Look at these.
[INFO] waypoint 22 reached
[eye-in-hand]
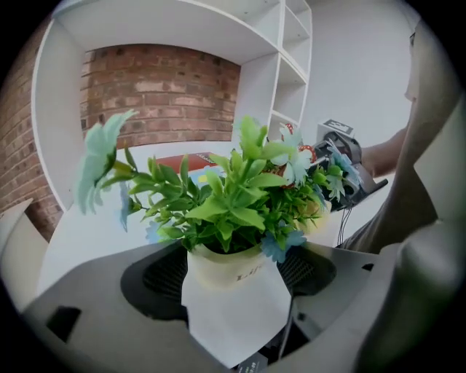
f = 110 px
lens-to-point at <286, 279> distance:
6.5 centimetres
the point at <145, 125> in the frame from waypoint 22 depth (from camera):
37.9 centimetres
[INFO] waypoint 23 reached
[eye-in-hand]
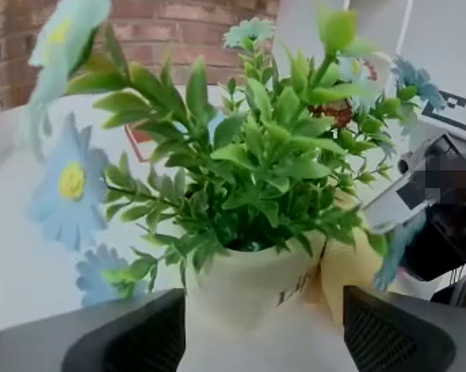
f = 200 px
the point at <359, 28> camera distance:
49.4 centimetres
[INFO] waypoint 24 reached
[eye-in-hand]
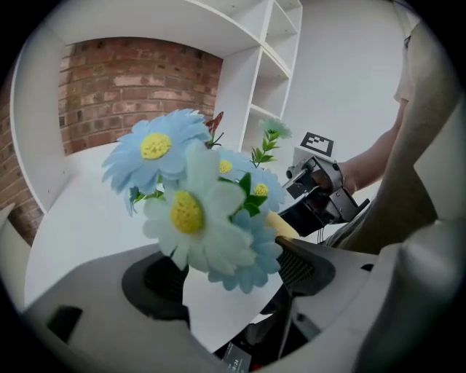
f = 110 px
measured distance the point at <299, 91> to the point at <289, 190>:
99.3 centimetres
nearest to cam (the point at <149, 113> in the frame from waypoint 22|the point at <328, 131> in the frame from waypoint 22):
the point at <328, 131> in the frame from waypoint 22
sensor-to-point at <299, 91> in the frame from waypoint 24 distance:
62.9 centimetres
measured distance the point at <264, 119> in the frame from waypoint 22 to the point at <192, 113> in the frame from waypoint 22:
35.7 centimetres
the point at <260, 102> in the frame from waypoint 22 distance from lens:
39.1 centimetres
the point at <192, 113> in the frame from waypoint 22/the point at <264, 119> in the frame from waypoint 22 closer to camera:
the point at <264, 119> in the frame from waypoint 22
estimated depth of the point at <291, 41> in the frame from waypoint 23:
45.1 centimetres
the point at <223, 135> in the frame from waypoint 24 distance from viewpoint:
50.9 centimetres
